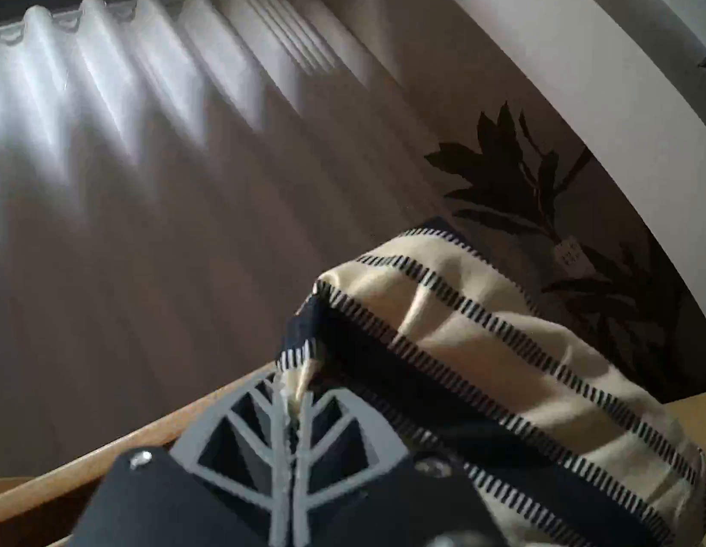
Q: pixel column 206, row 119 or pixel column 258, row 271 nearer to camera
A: Pixel column 258, row 271.
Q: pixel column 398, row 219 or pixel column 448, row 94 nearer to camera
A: Pixel column 398, row 219.
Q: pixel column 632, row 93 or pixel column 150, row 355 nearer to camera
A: Pixel column 632, row 93.
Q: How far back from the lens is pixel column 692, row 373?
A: Around 1.21 m.
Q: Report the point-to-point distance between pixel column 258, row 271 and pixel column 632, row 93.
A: Around 1.00 m.
